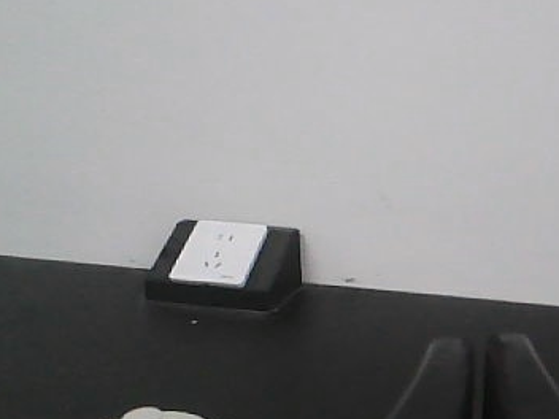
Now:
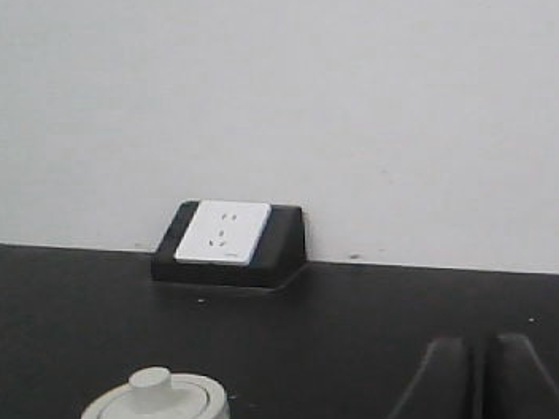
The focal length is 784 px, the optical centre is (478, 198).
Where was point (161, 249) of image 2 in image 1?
[156, 268]
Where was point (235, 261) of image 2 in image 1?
[230, 283]
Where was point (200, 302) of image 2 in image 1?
[194, 323]
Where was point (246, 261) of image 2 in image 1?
[242, 283]
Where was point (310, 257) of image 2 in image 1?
[306, 280]
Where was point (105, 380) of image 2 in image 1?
[94, 403]
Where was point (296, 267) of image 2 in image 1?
[291, 290]
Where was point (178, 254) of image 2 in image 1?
[173, 274]
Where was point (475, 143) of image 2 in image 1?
[474, 172]
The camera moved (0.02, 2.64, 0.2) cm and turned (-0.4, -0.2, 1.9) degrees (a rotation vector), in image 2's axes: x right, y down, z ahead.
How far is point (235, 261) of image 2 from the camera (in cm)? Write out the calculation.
In image 1: (230, 283)
Lens distortion: small
Corrected for the turn = (230, 283) rotated by (0.4, 0.2, -1.9) degrees = (236, 285)
Shift in y = 285 - 261 = 24 px
Pixels from centre = 285 - 198 = 87 px
Depth = (focal length × move down - pixels from centre × move ahead) / shift = (784 × 2.64 - 87 × 0.2) / 24 = (2069.76 - 17.4) / 24 = 2052.36 / 24 = 85.5 cm
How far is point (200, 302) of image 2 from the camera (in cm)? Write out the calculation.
In image 1: (194, 323)
Lens distortion: small
Corrected for the turn = (194, 323) rotated by (0.4, 0.2, -1.9) degrees = (202, 327)
Shift in y = 327 - 302 = 25 px
Pixels from centre = 327 - 198 = 129 px
Depth = (focal length × move down - pixels from centre × move ahead) / shift = (784 × 2.64 - 129 × 0.2) / 25 = (2069.76 - 25.8) / 25 = 2043.96 / 25 = 81.8 cm
